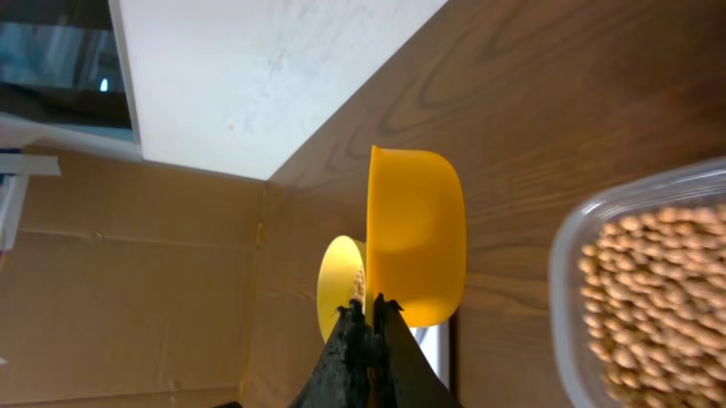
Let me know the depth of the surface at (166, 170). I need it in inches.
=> 41.1
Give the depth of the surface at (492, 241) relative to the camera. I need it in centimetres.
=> 31.7
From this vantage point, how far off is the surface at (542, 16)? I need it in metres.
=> 0.306
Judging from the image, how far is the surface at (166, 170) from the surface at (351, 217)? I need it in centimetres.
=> 72.1
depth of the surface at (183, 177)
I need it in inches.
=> 41.7
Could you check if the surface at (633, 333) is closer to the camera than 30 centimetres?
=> Yes
